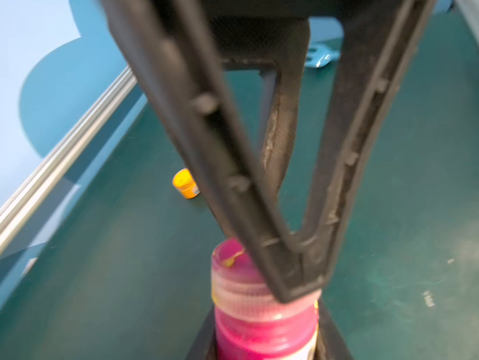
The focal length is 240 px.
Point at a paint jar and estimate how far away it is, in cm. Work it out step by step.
Position in the image: (184, 184)
Edge pixels: (178, 172), (192, 197)
Size in pixels = √((192 − 178)² + (197 − 172)²) = 29 px
True size ≈ 4.2 cm
Depth = focal length × true size / size in pixels = 240 × 4.2 / 29 = 34.8 cm
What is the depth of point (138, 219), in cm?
38.3
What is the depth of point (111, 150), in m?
0.530
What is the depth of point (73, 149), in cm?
44.3
